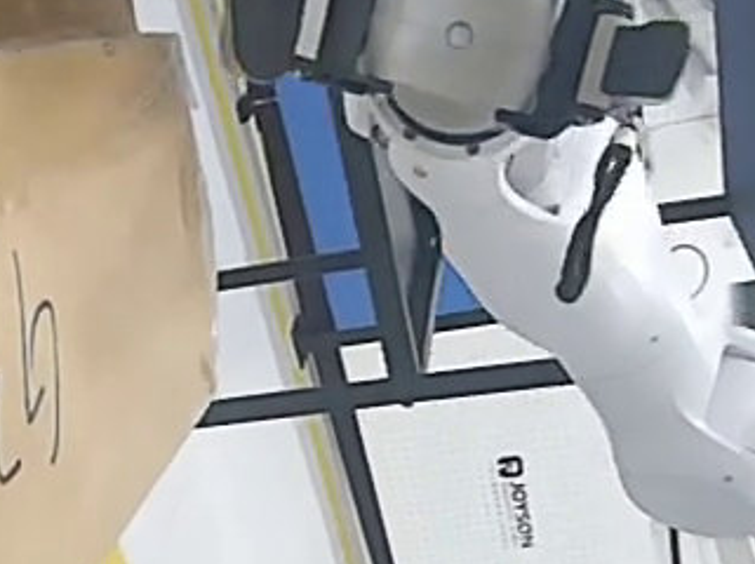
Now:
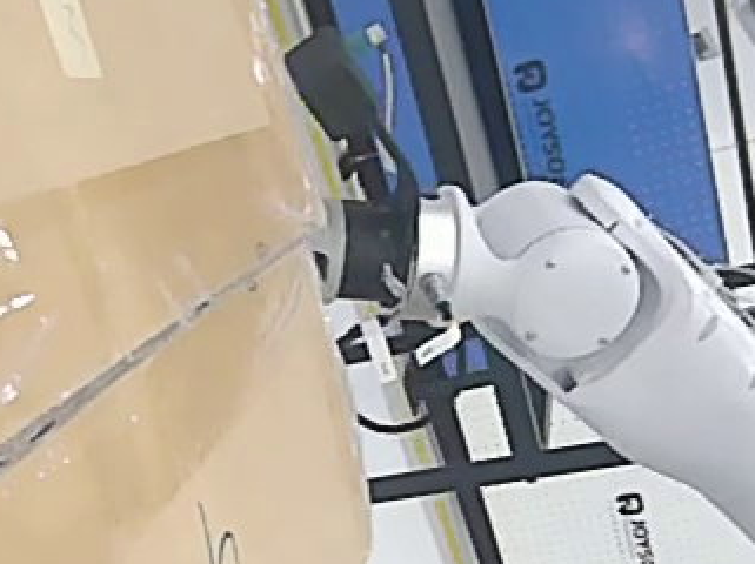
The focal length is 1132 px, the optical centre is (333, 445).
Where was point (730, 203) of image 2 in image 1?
hidden
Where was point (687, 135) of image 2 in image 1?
hidden
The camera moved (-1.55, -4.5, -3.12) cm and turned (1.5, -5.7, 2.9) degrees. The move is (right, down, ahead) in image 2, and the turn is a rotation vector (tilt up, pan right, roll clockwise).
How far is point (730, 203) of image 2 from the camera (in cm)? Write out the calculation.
Match in image 1: hidden, so can't triangulate
Estimated depth ≈ 307.3 cm
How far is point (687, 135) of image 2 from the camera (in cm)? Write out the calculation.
Match in image 1: hidden, so can't triangulate
Estimated depth ≈ 284.1 cm
